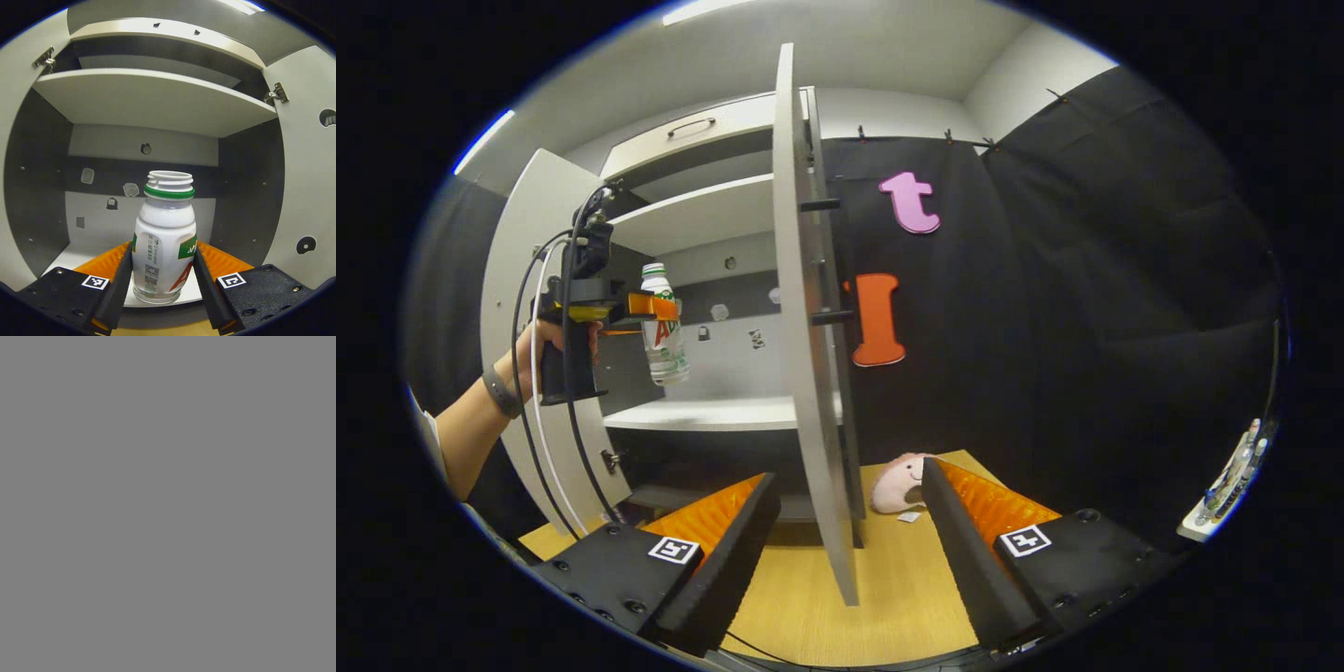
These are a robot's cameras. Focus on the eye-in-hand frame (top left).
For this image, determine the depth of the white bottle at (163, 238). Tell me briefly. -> The white bottle at (163, 238) sits 93 millimetres from the camera.
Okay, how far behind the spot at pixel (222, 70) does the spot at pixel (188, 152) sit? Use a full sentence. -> Seen from the camera, the spot at pixel (188, 152) lies further off than the spot at pixel (222, 70) by about 168 millimetres.
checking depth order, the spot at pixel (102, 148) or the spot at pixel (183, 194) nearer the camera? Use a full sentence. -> Measured from the camera, the closer of the spot at pixel (102, 148) and the spot at pixel (183, 194) is the spot at pixel (183, 194).
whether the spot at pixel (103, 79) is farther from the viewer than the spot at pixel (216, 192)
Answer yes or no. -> no
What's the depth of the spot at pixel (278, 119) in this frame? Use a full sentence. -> Looking through the camera, the spot at pixel (278, 119) is about 243 millimetres away.
